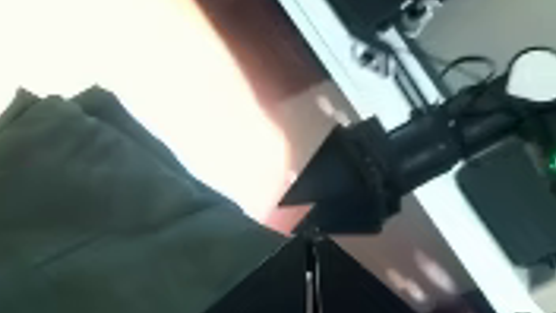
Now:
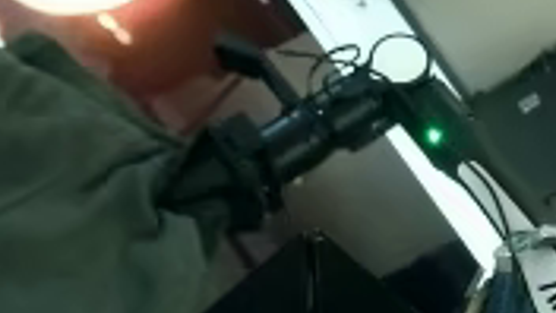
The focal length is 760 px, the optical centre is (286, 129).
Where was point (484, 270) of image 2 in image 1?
out of view
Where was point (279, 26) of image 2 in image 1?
[304, 74]
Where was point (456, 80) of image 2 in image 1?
hidden
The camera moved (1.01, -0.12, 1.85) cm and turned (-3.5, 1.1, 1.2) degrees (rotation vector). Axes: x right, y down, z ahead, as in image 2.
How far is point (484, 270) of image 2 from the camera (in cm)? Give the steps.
Match in image 1: out of view, so can't triangulate
Estimated depth ~ 96.6 cm
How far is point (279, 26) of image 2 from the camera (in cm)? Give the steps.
Match in image 1: (304, 74)
Lens distortion: small
Corrected for the turn = (304, 74) rotated by (3.5, -1.1, -1.2) degrees = (288, 27)
Disparity in x = 288 - 279 = 9 px, too small to triangulate
Estimated depth ~ 94.0 cm
